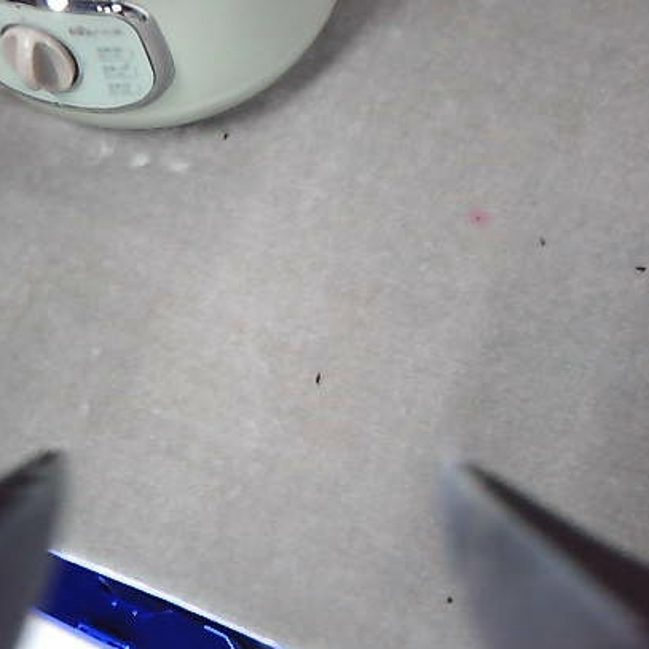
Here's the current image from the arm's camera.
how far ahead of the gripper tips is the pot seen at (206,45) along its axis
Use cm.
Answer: ~28.2 cm
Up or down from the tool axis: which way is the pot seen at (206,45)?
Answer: Up
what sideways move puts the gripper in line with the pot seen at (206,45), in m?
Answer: Left: 0.029 m
